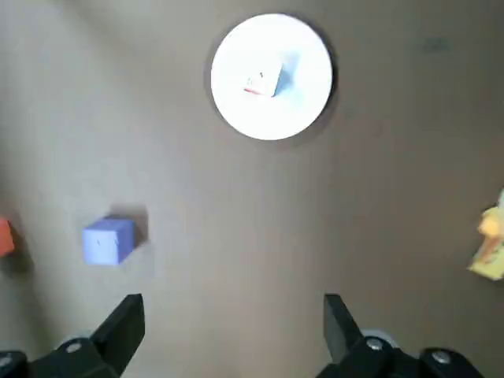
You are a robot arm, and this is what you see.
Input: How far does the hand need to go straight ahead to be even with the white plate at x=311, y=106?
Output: About 34.0 centimetres.
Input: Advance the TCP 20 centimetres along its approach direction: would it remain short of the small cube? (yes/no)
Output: Yes.
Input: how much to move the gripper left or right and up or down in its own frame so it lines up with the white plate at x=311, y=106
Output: Right 9.8 centimetres; up 14.7 centimetres.
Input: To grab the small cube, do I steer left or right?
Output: Right.
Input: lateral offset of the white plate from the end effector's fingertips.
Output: Right 9.8 centimetres.
